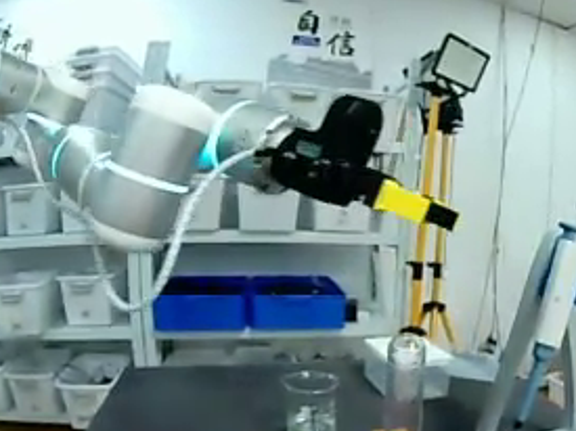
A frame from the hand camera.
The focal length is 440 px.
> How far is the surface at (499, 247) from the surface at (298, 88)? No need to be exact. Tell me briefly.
Close to 5 ft.
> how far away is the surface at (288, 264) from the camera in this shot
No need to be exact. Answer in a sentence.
It's roughly 8 ft from the lens.
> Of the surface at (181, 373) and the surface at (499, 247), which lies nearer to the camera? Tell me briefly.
The surface at (181, 373), by the look of it.
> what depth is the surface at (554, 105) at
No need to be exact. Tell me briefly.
9 ft, roughly.
